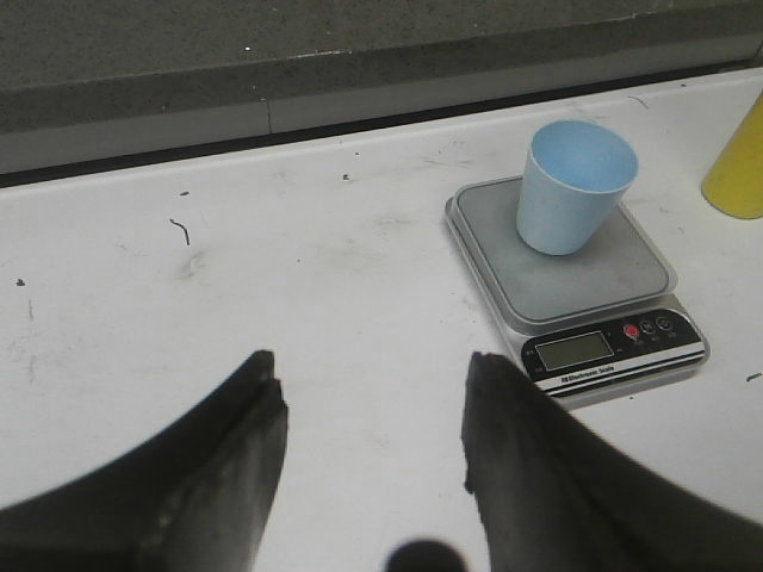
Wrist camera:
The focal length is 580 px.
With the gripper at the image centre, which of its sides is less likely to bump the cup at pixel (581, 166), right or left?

left

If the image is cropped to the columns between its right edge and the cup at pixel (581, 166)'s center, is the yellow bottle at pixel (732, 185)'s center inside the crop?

yes

